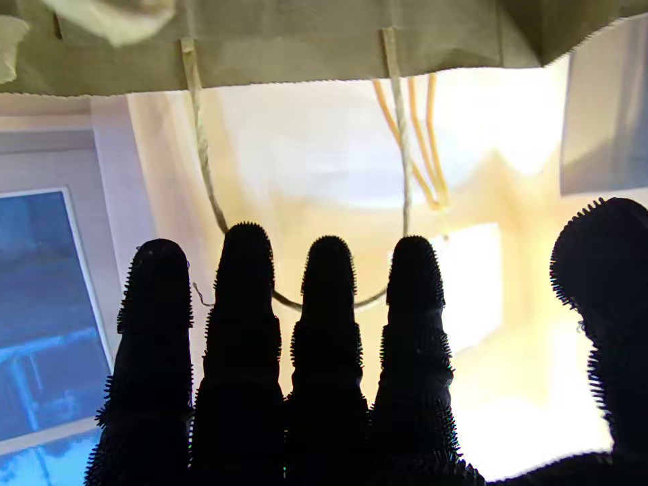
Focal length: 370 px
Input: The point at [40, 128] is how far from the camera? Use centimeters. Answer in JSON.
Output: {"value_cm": 30.7}
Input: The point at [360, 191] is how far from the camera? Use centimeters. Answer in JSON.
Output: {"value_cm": 48.9}
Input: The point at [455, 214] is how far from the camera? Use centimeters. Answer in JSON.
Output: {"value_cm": 56.1}
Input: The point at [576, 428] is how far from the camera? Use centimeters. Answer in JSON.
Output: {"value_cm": 72.5}
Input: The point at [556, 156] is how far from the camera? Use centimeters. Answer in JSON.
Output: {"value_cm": 66.0}
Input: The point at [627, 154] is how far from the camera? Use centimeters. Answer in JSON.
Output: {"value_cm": 70.2}
